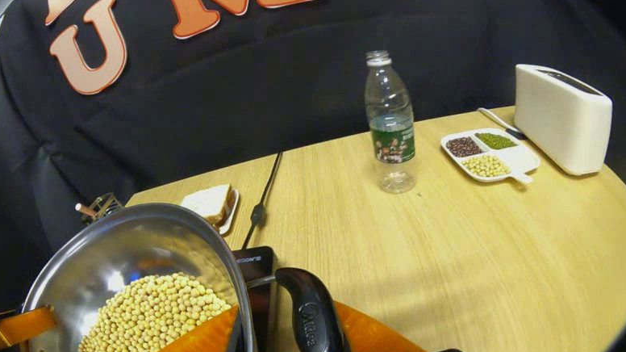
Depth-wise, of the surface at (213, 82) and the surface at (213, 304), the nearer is the surface at (213, 304).
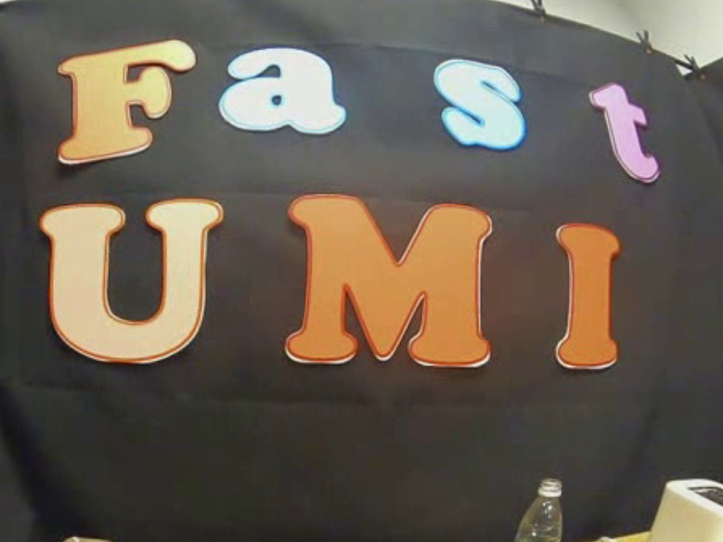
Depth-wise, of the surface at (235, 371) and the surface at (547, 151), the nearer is the surface at (235, 371).
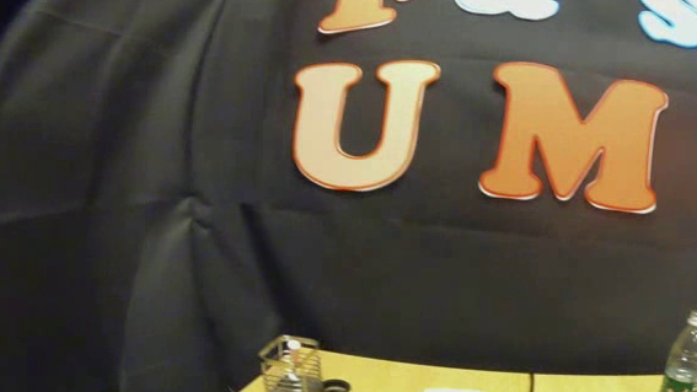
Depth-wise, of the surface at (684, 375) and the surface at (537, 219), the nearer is the surface at (684, 375).
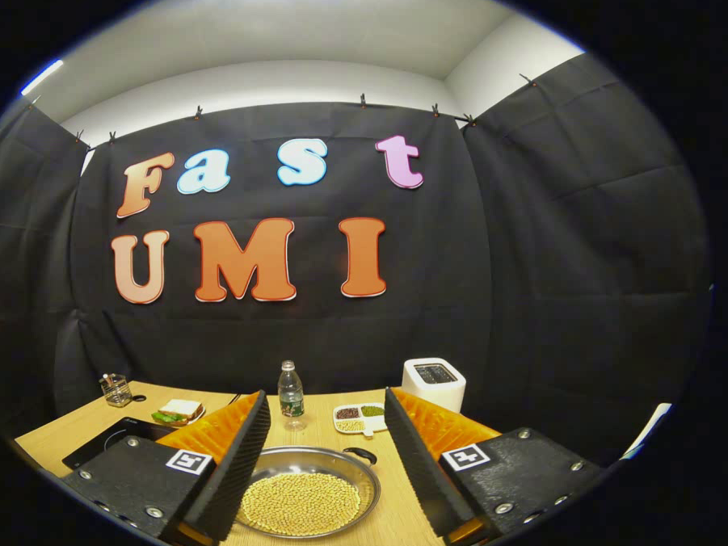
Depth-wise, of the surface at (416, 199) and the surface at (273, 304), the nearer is the surface at (273, 304).
